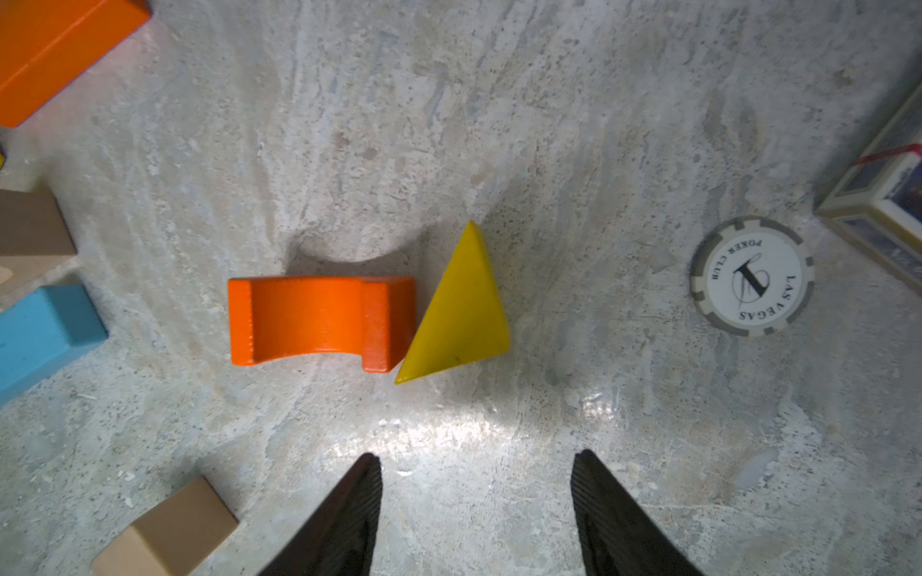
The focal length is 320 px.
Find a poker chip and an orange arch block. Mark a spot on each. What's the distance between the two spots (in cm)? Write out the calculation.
Poker chip: at (754, 262), depth ≈ 12.0 cm
Orange arch block: at (293, 315), depth ≈ 11.7 cm
Gap across the image ≈ 17.0 cm
Depth gap = 12.0 − 11.7 = 0.3 cm
Straight-line distance = √(gap across the image² + depth gap²) = √(17.0² + 0.3²) = 17.0 cm
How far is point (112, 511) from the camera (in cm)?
16.0
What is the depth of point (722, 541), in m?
0.130
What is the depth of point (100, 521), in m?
0.161
